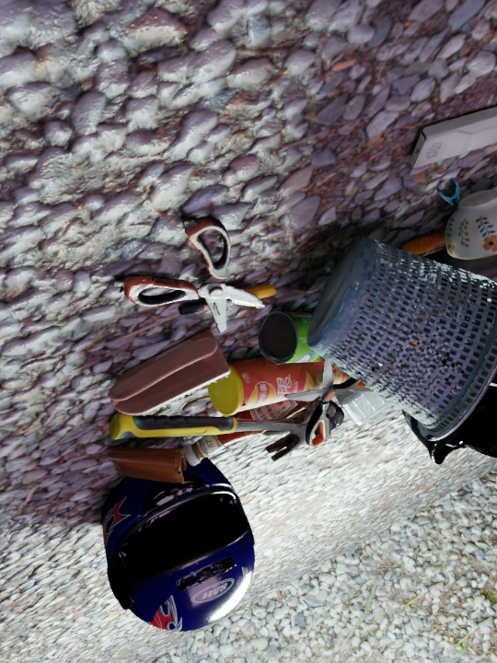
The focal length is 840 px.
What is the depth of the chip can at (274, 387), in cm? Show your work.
Opposite edges: (212, 403), (338, 368)
Physical size parallel to the image plane ≈ 18.7 cm
Size in the image = √((338 − 212)² + (403 − 368)²) = 131 px
Depth = focal length × physical size / size in the image = 840 × 18.7 / 131 = 119.9 cm
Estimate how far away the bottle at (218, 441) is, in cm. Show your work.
Opposite edges: (182, 454), (306, 403)
Physical size parallel to the image plane ≈ 20.5 cm
Size in the image = √((306 − 182)² + (454 − 403)²) = 134 px
Depth = focal length × physical size / size in the image = 840 × 20.5 / 134 = 128.5 cm
